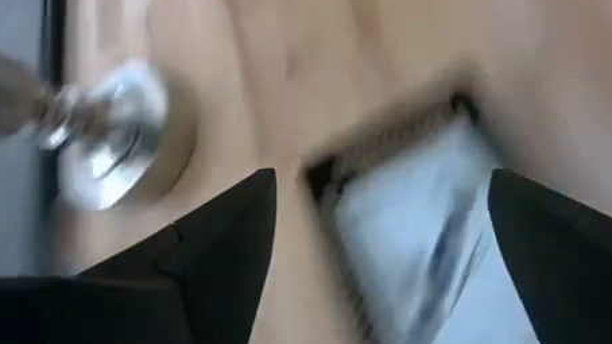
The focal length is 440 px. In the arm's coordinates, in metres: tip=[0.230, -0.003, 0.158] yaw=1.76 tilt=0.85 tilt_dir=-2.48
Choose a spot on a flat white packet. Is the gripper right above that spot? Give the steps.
Flat white packet: pixel (422, 230)
Going straight down, the gripper lands at: (497, 242)
Gap right in the image ≈ -0.031 m
Gap up in the image ≈ 0.004 m
Image right, in the arm's axes = (cos(yaw), sin(yaw)) = (cos(1.76), sin(1.76)) = (-0.188, 0.982)
Image up, in the arm's axes = (-sin(yaw), cos(yaw)) = (-0.982, -0.188)
Move = gap right * image right + gap up * image up = -0.031 * (-0.188, 0.982) + 0.004 * (-0.982, -0.188) = (0.002, -0.031) m
Target = tip + move = (0.230, -0.003) + (0.002, -0.031) = (0.232, -0.034) m
Length of the move = sqrt(0.002^2 + (-0.031)^2) = 0.031 m
Lined up (within 0.02 m)? 0.031 >= 0.02, so no
